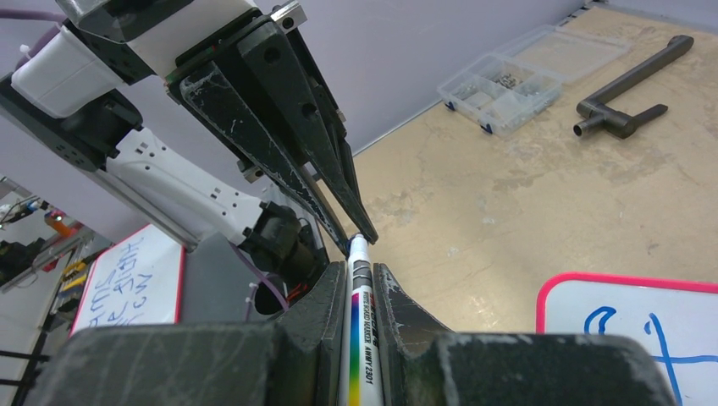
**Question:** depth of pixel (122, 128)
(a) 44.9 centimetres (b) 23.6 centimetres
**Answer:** (a)

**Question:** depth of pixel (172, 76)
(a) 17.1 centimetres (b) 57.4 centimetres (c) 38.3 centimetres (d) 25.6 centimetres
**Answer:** (a)

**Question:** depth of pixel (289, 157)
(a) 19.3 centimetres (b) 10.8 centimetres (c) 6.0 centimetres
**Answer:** (a)

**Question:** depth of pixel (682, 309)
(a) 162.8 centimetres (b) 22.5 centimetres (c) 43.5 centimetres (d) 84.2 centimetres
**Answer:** (b)

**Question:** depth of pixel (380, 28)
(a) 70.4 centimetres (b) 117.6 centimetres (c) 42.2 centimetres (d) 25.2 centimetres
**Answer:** (a)

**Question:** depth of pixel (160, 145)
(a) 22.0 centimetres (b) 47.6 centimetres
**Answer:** (b)

